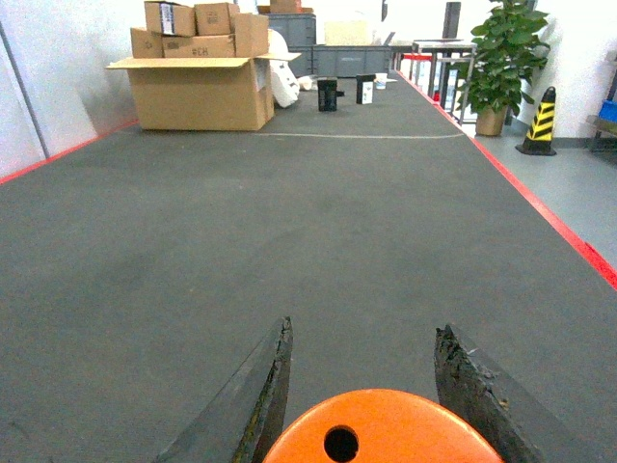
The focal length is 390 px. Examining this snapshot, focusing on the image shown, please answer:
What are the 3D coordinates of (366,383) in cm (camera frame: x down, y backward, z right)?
(15.7, -41.6, 5.6)

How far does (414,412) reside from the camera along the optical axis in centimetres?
6.7

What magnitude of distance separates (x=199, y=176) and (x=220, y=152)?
214 millimetres

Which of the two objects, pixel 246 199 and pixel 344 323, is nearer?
pixel 344 323

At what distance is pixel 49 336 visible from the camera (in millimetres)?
489

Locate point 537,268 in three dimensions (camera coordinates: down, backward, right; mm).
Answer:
(47, -616, 359)

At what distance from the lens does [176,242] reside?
704mm

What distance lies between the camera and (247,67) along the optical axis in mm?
1327

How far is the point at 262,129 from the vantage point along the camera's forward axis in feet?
4.82

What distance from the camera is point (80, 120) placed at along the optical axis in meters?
1.33

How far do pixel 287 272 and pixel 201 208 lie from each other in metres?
0.33

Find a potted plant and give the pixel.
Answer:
(506,58)

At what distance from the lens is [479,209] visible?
2.688ft

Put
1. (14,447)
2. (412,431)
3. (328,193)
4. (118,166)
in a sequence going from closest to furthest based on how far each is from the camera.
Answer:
1. (412,431)
2. (14,447)
3. (328,193)
4. (118,166)

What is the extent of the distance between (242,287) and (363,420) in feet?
1.72

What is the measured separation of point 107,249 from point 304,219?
0.37m

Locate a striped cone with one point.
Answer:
[538,121]

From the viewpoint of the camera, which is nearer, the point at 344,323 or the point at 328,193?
the point at 344,323

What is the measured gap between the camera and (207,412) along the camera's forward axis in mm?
64

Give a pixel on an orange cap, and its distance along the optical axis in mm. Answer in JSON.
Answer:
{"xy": [386, 434], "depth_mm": 64}
